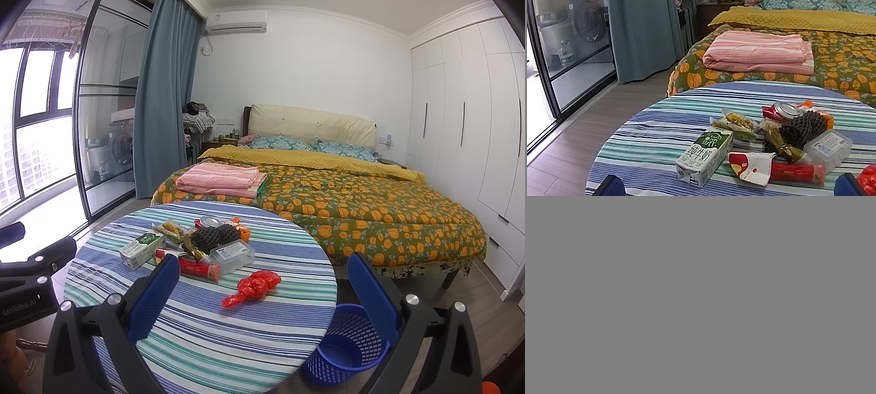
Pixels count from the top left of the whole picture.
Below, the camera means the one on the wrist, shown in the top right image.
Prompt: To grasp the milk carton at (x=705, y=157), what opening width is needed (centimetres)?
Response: Approx. 5.9 centimetres.

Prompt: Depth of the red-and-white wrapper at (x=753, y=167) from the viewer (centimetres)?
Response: Approx. 40.6 centimetres.

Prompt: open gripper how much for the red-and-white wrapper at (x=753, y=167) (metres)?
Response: Approx. 0.065 metres.

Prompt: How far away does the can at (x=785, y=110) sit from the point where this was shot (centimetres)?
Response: Approx. 50.4 centimetres.

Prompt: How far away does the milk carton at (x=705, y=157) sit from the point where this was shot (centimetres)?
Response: Approx. 40.8 centimetres.

